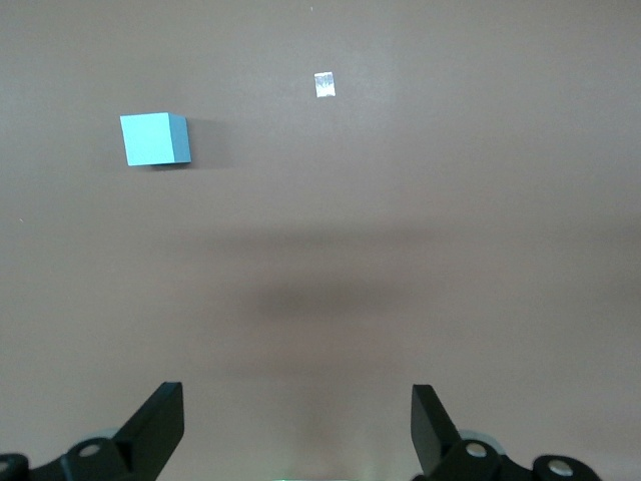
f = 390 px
Q1. need width of the blue block
Don't use digits.
A1. Seventy-six millimetres

